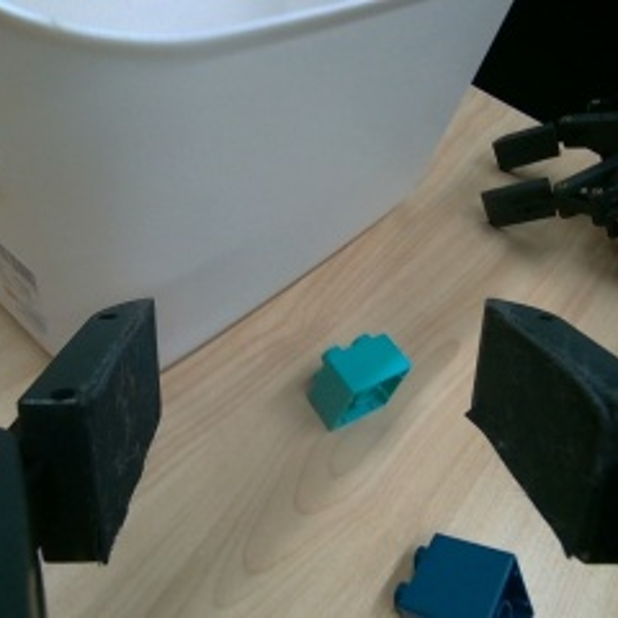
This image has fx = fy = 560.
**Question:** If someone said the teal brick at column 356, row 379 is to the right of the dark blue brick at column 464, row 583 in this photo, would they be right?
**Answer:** no

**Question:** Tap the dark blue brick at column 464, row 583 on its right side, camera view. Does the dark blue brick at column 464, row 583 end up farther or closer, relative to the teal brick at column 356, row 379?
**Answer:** closer

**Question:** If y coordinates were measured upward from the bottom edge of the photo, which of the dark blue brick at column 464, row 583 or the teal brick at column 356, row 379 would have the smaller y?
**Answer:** the dark blue brick

